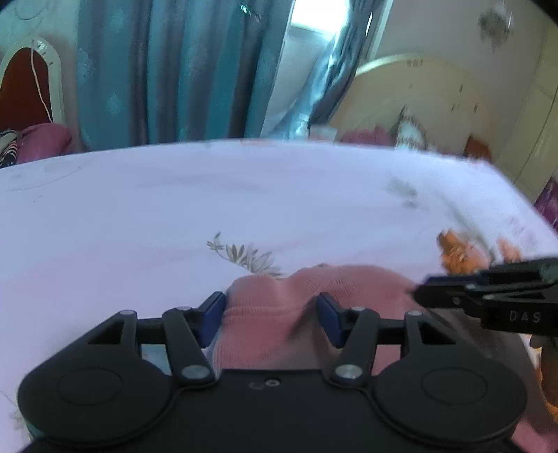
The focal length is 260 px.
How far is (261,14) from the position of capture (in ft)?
2.226

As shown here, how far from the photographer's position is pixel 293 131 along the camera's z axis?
40.80 inches

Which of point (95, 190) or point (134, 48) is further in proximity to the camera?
point (134, 48)

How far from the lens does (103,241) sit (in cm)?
15.1

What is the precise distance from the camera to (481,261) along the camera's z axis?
8.89 inches

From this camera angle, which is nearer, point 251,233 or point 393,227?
point 251,233

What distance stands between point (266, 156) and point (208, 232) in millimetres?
133

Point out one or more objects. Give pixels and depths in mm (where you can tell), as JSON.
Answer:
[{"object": "pale lilac bedsheet", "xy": [174, 209], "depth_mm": 188}, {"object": "red headboard", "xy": [24, 87]}, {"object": "small pink knit garment", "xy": [296, 306], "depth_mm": 132}, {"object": "round beige headboard", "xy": [418, 97], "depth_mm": 1094}]

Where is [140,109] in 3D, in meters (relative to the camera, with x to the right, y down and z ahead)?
(-0.520, -0.498, 0.840)

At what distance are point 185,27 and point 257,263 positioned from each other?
3.192 feet

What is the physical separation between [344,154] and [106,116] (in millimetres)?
954

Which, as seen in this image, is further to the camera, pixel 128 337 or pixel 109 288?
pixel 109 288

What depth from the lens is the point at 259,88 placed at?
34.70 inches

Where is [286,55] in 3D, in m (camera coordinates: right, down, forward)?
(0.061, -0.756, 0.894)

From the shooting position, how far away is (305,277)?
147 millimetres

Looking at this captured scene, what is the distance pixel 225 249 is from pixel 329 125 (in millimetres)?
1108

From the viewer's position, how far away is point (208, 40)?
733 mm

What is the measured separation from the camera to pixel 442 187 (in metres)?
0.327
